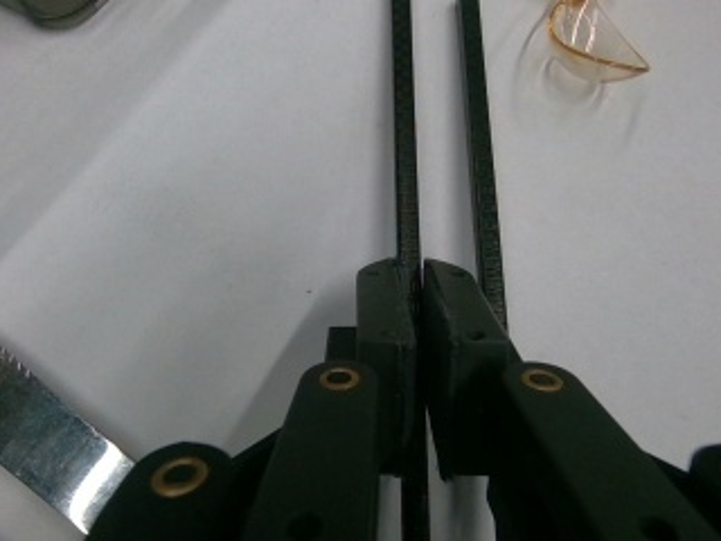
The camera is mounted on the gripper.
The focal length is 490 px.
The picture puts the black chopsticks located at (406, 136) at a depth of 0.130 meters.
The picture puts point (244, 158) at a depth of 0.128 meters.
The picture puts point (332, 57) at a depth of 0.142 meters.
